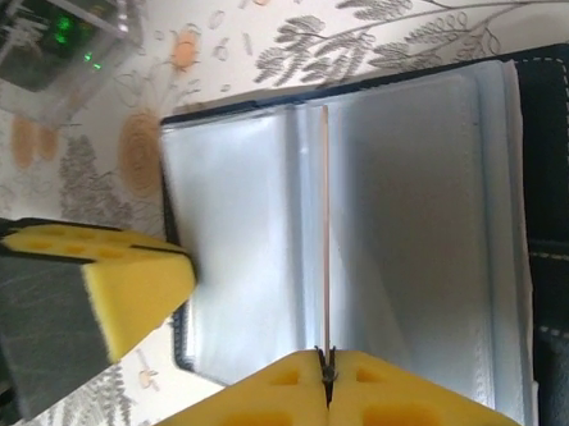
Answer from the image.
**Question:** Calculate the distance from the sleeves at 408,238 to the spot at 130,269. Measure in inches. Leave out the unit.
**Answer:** 3.8

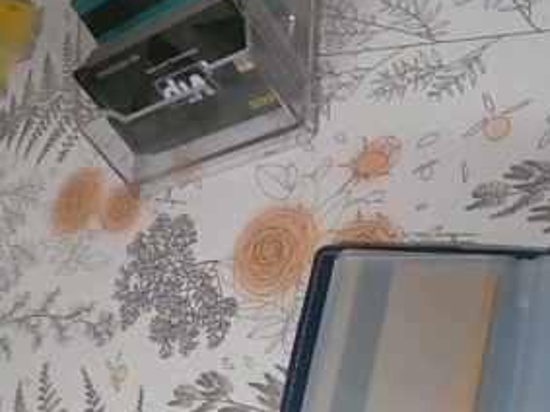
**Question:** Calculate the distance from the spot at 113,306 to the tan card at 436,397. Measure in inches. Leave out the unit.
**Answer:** 6.9

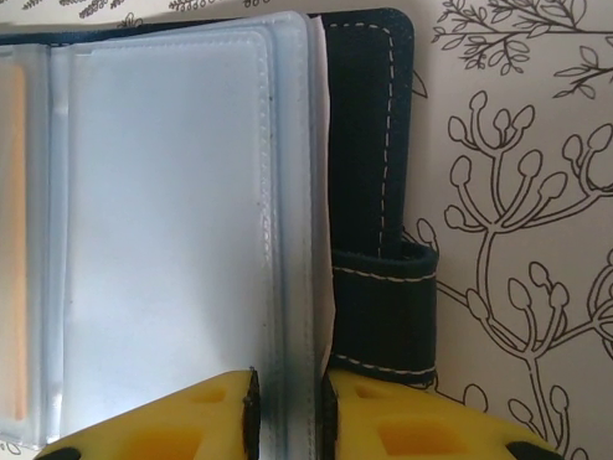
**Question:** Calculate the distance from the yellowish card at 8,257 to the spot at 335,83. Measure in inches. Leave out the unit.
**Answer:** 3.4

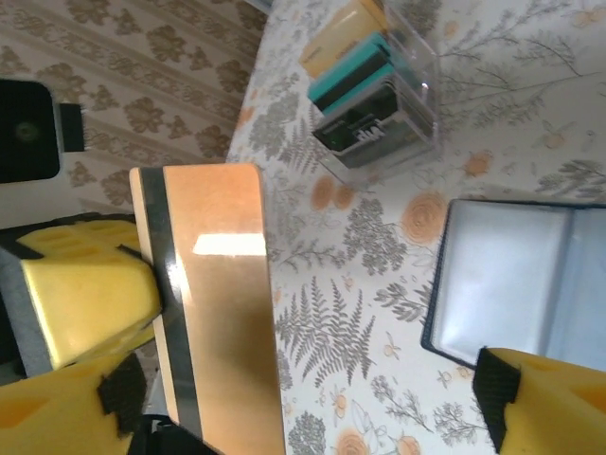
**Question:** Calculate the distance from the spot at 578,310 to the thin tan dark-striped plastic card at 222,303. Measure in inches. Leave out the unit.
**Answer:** 6.9

